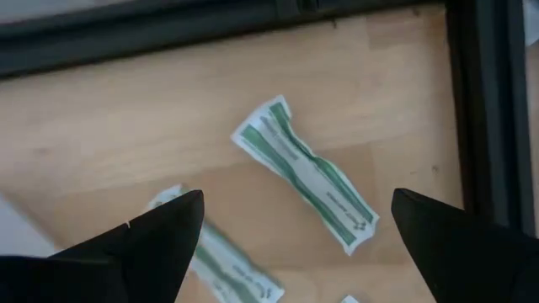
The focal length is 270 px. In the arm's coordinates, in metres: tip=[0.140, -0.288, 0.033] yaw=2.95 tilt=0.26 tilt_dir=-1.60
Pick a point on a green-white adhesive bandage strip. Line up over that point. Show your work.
Green-white adhesive bandage strip: at (264, 135)
Going straight down, the gripper lands at: (293, 180)
Offset right in the image ≈ -0.015 m
Offset up in the image ≈ 0.024 m
Image right, in the arm's axes = (cos(yaw), sin(yaw)) = (cos(2.95), sin(2.95)) = (-0.982, 0.190)
Image up, in the arm's axes = (-sin(yaw), cos(yaw)) = (-0.190, -0.982)
Move = offset right × image right + offset up × image up = -0.015 × (-0.982, 0.190) + 0.024 × (-0.190, -0.982) = (0.010, -0.026) m
Target = tip + move = (0.140, -0.288) + (0.010, -0.026) = (0.150, -0.314) m
Length of the move = √(0.010² + (-0.026)²) = 0.028 m
Lined up before moving (within 0.02 m)? 0.028 ≥ 0.02, so no
